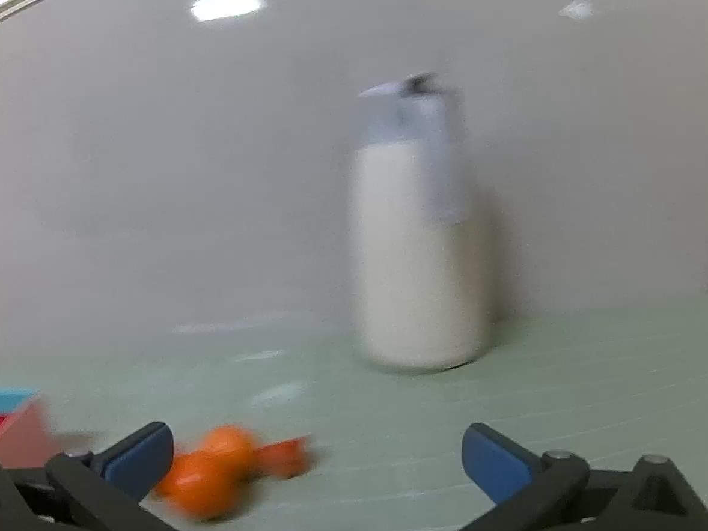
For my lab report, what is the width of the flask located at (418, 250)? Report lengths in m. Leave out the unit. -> 0.130
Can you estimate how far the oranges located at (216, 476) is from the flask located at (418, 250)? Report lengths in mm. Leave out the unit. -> 243
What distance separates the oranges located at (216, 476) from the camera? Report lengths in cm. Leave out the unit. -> 23.9
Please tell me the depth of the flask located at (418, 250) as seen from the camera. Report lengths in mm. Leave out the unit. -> 370
